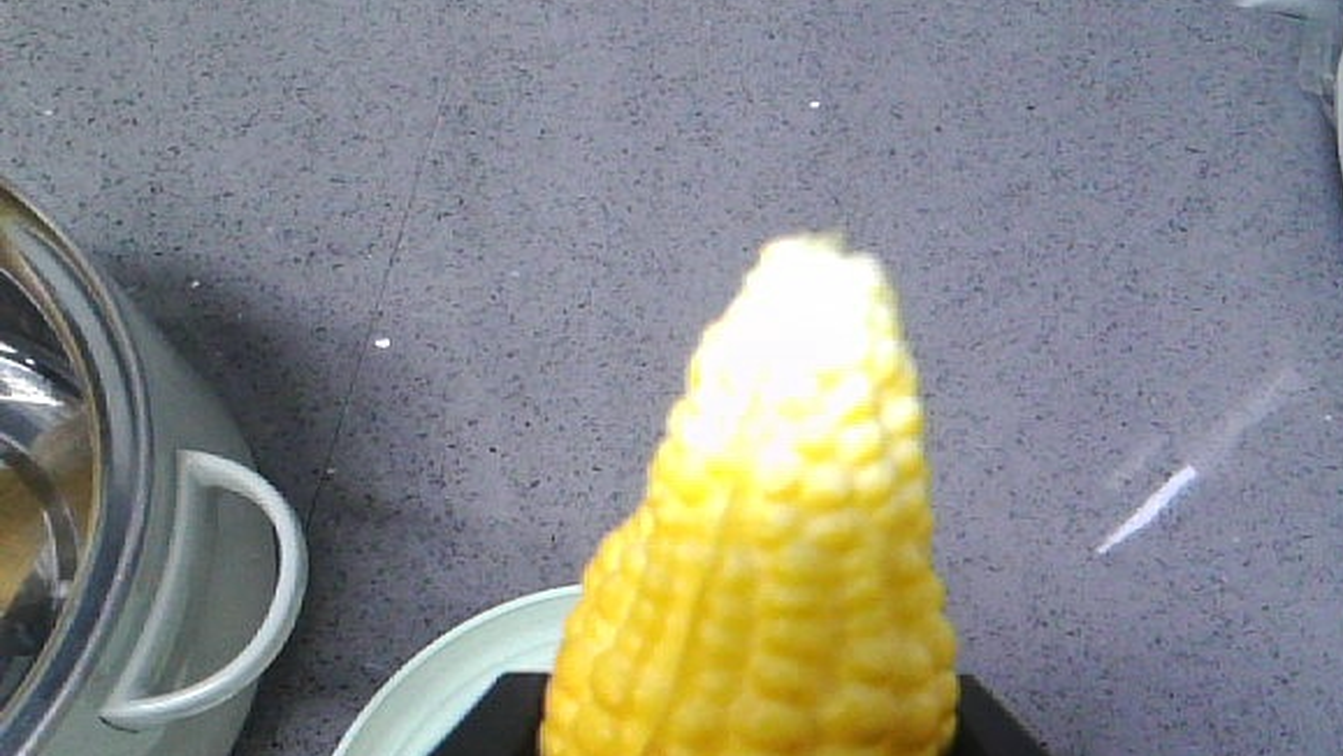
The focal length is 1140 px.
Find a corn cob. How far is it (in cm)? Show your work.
Position in the image: (755, 692)
Endpoints: (563, 642), (952, 671)
Size in pixels = √((952 - 563)² + (671 - 642)²) = 390 px
True size ≈ 3.4 cm
Distance = focal length · true size / size in pixels = 1140 · 3.4 / 390 = 9.9 cm
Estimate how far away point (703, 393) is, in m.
0.10
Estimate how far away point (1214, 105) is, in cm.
54.8
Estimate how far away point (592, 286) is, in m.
0.47
